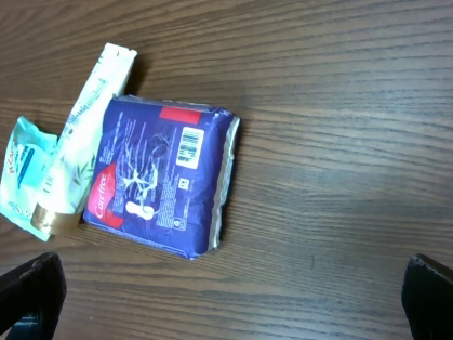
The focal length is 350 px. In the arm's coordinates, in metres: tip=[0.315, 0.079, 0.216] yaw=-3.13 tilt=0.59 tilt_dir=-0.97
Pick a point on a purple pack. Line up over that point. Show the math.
Purple pack: at (165, 151)
Going straight down, the gripper lands at: (324, 196)
Gap right in the picture ≈ -0.124 m
Gap up in the picture ≈ 0.039 m
Picture right, in the arm's axes = (cos(yaw), sin(yaw)) = (cos(-3.13), sin(-3.13)) = (-1.000, -0.012)
Picture up, in the arm's axes = (-sin(yaw), cos(yaw)) = (0.012, -1.000)
Move = gap right · picture right + gap up · picture up = -0.124 · (-1.000, -0.012) + 0.039 · (0.012, -1.000) = (0.124, -0.038) m
New position = tip + move = (0.315, 0.079) + (0.124, -0.038) = (0.439, 0.041) m
Length of the move = √(0.124² + (-0.038)²) = 0.130 m
Lined up to begin with (within 0.02 m)? 0.130 ≥ 0.02, so no
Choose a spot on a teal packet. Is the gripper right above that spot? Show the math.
Teal packet: at (31, 145)
Going straight down, the gripper lands at: (324, 196)
Gap right in the picture ≈ -0.322 m
Gap up in the picture ≈ 0.048 m
Picture right, in the arm's axes = (cos(yaw), sin(yaw)) = (cos(-3.13), sin(-3.13)) = (-1.000, -0.012)
Picture up, in the arm's axes = (-sin(yaw), cos(yaw)) = (0.012, -1.000)
Move = gap right · picture right + gap up · picture up = -0.322 · (-1.000, -0.012) + 0.048 · (0.012, -1.000) = (0.323, -0.044) m
New position = tip + move = (0.315, 0.079) + (0.323, -0.044) = (0.638, 0.035) m
Length of the move = √(0.323² + (-0.044)²) = 0.326 m
Lined up (within 0.02 m)? 0.326 ≥ 0.02, so no
